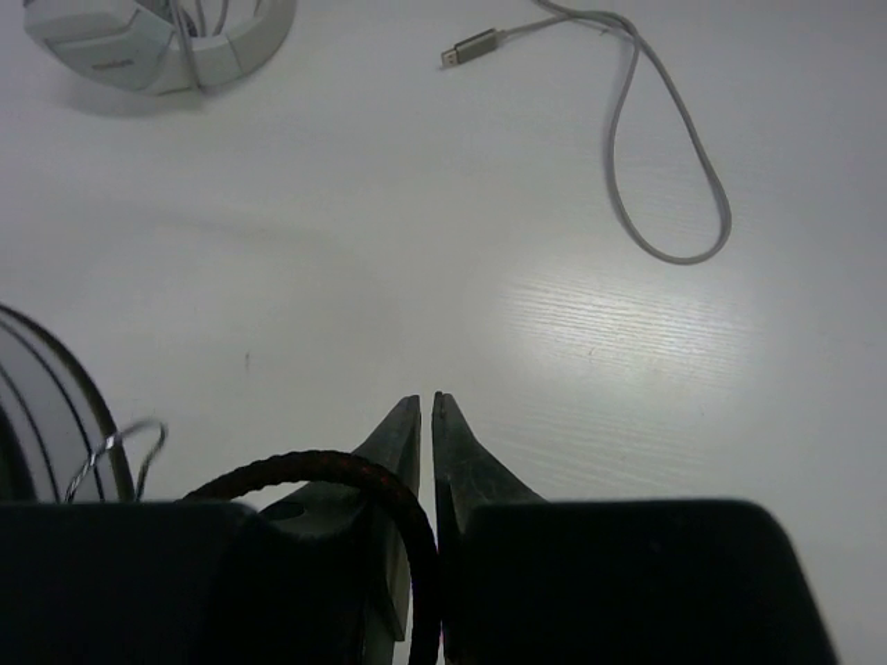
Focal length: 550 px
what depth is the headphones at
About 400 millimeters.
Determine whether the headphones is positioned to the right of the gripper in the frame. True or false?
False.
